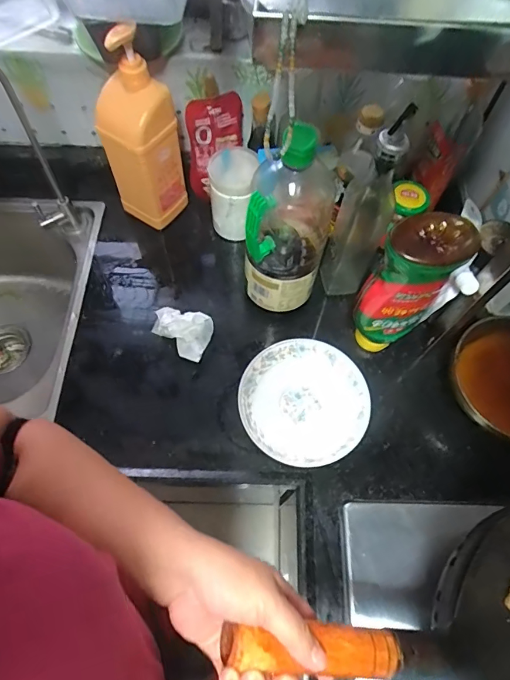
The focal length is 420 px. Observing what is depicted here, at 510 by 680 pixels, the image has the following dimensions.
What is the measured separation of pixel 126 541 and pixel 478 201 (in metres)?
0.66

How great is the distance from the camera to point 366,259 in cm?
60.2

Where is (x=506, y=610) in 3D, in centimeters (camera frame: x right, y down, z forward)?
(25.6, 27.5, 42.9)

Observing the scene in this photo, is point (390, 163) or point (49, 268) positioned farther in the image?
point (49, 268)

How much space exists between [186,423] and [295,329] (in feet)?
0.76

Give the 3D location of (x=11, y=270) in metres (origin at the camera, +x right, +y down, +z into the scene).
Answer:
(-0.496, -0.141, 0.860)

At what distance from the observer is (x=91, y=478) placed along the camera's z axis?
13.30 inches

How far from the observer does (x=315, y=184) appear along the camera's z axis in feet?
2.09

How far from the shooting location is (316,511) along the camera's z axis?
538 mm

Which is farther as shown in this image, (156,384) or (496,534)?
(156,384)

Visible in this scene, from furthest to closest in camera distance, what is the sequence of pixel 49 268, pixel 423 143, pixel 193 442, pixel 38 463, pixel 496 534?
1. pixel 49 268
2. pixel 423 143
3. pixel 193 442
4. pixel 496 534
5. pixel 38 463

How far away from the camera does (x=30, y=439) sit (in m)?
0.35

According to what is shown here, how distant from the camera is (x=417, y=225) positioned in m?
0.43

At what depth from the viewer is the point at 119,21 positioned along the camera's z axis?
0.49 metres

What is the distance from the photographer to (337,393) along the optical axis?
1.951 ft

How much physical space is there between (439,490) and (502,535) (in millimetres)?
117

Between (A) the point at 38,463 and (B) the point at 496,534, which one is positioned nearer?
(A) the point at 38,463

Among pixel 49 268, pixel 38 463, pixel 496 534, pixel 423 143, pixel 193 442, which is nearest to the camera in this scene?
pixel 38 463

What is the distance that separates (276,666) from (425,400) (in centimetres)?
42.0

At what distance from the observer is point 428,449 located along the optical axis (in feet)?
1.90

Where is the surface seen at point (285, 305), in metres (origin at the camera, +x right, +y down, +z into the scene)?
(0.044, -0.050, 0.615)

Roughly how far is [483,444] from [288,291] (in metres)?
0.34

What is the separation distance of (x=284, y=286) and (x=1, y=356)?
2.152 feet
